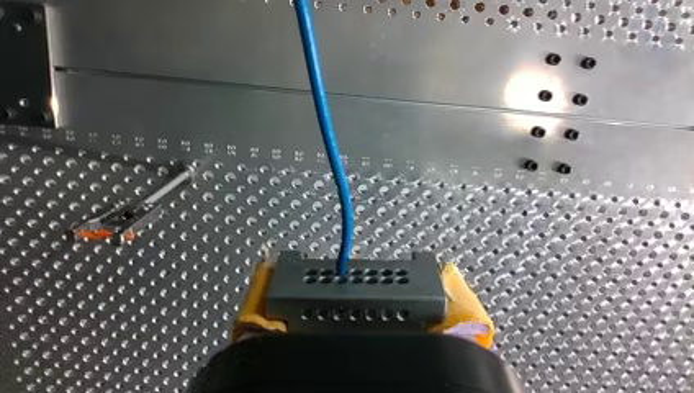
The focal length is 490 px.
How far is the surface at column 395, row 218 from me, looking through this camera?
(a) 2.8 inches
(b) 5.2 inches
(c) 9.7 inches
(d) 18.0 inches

(d) 18.0 inches

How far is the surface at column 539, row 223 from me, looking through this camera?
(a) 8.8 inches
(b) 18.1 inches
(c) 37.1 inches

(b) 18.1 inches

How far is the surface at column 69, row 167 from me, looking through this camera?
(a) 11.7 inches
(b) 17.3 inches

(b) 17.3 inches

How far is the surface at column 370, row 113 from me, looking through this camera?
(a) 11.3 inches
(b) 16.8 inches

(b) 16.8 inches

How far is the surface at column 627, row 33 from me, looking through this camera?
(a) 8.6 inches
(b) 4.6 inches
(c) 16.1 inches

(c) 16.1 inches

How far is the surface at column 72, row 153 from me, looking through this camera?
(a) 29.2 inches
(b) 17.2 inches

(b) 17.2 inches

